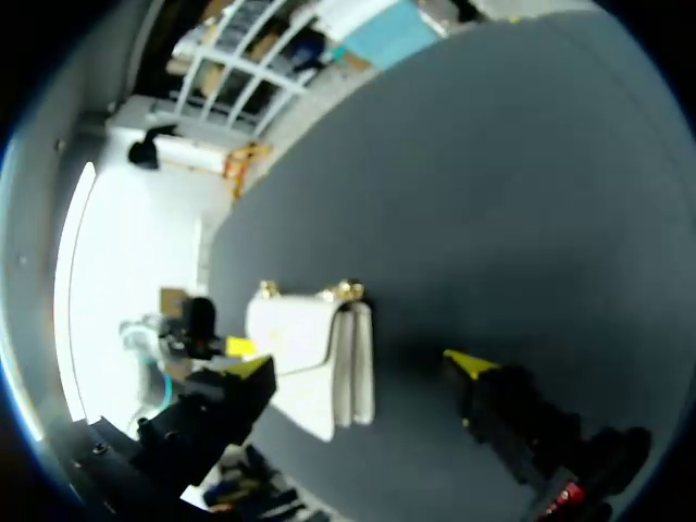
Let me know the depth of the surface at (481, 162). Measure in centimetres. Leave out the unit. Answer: 16.0
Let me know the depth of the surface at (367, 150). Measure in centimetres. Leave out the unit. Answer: 25.6
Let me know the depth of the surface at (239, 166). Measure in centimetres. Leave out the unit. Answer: 269.2
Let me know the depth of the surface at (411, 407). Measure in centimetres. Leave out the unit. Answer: 18.0
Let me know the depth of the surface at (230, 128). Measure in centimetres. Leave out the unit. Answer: 249.0
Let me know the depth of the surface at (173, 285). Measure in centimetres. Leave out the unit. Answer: 191.1
